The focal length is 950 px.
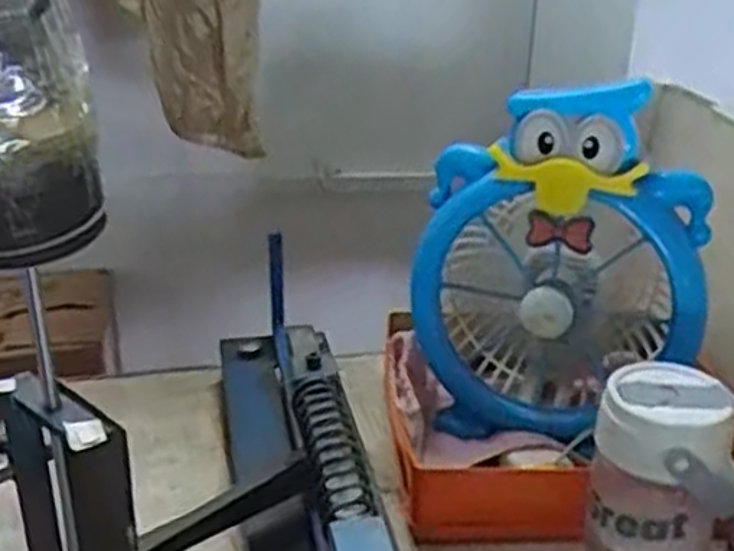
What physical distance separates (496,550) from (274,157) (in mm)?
663

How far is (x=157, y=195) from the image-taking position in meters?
1.180

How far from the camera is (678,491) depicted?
59.3cm

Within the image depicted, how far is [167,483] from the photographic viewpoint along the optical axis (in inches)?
30.04

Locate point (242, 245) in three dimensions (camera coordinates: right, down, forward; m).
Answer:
(-0.176, -0.042, 1.349)

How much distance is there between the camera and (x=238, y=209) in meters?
1.287

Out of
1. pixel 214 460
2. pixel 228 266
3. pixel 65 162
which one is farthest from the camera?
pixel 228 266

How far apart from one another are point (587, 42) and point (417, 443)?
68.6cm

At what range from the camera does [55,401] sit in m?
0.385

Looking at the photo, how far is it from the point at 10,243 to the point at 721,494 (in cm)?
46.6

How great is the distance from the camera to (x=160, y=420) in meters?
0.838

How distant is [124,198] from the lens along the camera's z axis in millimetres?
1153

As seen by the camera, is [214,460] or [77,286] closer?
[214,460]

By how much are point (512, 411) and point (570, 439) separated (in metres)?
0.052

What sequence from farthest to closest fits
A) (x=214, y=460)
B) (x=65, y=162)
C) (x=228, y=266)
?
(x=228, y=266) > (x=214, y=460) > (x=65, y=162)

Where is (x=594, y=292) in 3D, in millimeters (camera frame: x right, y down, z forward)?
(199, 14, 839)

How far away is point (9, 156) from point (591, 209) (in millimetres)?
520

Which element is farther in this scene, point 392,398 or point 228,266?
point 228,266

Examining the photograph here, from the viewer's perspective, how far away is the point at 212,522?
60.3 centimetres

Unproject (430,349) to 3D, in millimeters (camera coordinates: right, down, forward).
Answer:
(54, 63, 816)

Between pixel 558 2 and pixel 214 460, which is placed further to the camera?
pixel 558 2

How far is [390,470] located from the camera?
30.79 inches

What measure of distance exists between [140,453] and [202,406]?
0.084 meters
